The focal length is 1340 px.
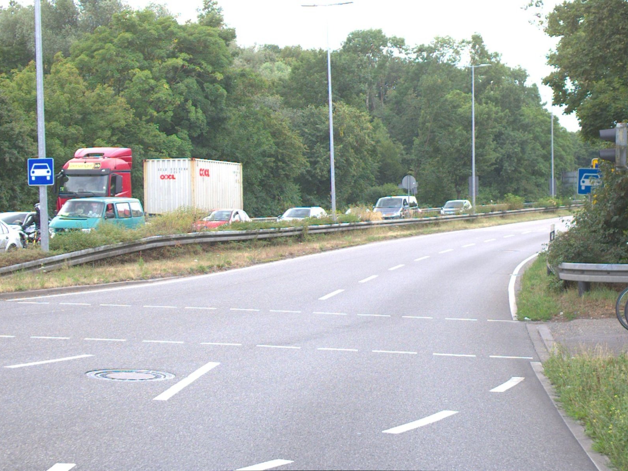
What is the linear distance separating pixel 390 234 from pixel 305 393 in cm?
4725

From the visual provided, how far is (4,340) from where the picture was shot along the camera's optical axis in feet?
52.6

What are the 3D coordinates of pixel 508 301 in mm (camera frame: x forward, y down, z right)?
(25922, 1264, 3740)

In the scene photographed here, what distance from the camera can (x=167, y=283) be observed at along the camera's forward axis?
27.5 metres

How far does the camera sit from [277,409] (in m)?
11.0

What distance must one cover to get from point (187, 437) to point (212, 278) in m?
20.0

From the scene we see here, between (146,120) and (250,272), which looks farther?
(146,120)

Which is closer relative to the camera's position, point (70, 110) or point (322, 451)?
point (322, 451)

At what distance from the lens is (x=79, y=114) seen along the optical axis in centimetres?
7433

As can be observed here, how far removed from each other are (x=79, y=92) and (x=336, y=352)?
6399 centimetres

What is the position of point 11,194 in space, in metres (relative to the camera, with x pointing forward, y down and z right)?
(64.45, -1.92, -14.46)

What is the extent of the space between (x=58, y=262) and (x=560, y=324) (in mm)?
12837

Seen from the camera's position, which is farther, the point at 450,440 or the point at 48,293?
the point at 48,293

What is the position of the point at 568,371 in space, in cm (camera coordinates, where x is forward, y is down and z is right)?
(1275, 128, 242)

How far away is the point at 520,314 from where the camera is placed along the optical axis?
2295cm

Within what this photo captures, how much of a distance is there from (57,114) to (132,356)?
205 ft

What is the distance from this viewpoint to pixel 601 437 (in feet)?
31.9

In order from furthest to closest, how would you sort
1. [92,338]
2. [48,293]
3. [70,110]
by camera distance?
[70,110], [48,293], [92,338]

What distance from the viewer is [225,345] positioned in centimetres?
1600

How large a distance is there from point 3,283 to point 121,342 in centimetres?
913

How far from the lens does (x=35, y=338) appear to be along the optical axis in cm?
1638

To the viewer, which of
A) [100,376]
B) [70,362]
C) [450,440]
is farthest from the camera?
[70,362]

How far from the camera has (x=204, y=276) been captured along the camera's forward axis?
30559 mm
